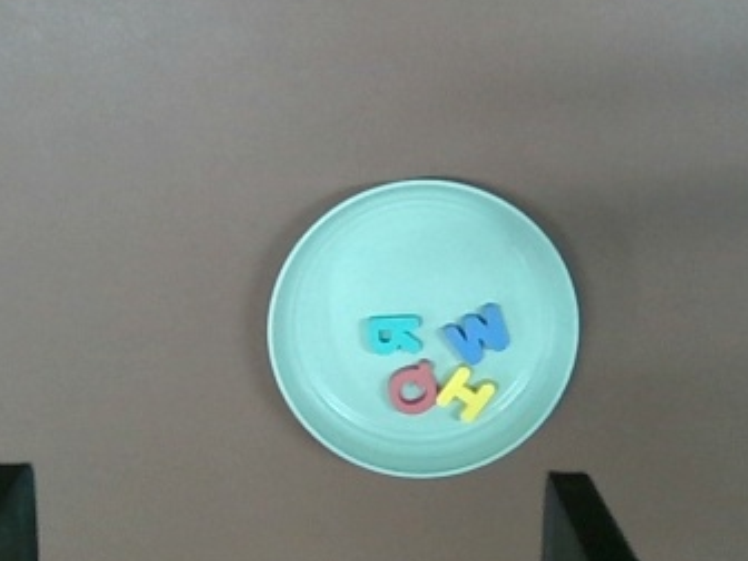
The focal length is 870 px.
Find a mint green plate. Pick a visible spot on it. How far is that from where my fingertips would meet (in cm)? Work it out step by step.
Where the fingertips would meet: at (291, 516), depth ~ 16.4 cm
Mint green plate: at (424, 248), depth ~ 57.0 cm
Forward = object depth - fingertip depth = 57.0 - 16.4 = 40.6 cm
Right of the fingertips ~ 6.2 cm
Down from the fingertips ~ -2.4 cm
Straight-line distance = sqrt(forward**2 + right**2 + down**2) = sqrt(40.6**2 + 6.2**2 + (-2.4)**2) = 41.1 cm
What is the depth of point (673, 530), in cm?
60.7
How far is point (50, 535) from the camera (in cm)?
60.3
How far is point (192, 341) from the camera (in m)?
0.582
